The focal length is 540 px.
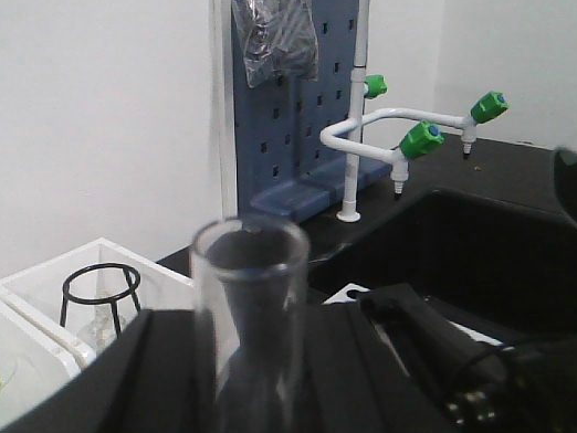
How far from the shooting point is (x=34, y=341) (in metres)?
0.510

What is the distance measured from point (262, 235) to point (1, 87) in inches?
25.27

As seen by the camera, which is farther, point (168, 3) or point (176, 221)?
point (176, 221)

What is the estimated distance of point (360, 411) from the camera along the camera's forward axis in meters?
0.080

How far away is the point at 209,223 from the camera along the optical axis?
984 millimetres

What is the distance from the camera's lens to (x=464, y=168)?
127.5 cm

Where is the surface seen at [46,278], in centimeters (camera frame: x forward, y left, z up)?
(64.6, 28.9, -7.5)

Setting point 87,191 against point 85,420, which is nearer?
point 85,420

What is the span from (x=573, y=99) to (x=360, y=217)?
70.9cm

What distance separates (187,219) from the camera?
3.079 ft

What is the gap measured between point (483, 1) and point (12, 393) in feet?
4.512

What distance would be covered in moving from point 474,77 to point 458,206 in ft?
1.766

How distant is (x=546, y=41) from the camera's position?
1.368 metres

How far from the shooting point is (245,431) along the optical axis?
9.0cm

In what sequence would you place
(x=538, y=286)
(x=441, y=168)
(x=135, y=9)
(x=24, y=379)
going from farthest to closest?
(x=441, y=168) > (x=538, y=286) > (x=135, y=9) > (x=24, y=379)

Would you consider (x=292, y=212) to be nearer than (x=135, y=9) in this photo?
No

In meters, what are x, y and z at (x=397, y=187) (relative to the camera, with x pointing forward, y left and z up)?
(0.820, -0.161, 0.043)

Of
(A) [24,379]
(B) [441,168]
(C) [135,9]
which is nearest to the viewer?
(A) [24,379]

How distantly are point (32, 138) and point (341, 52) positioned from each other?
0.632m

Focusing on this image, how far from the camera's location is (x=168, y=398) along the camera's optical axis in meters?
0.084

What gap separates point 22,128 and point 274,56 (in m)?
0.382

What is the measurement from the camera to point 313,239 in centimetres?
96.5

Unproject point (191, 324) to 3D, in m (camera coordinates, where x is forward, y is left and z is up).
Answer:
(0.101, 0.018, -0.020)
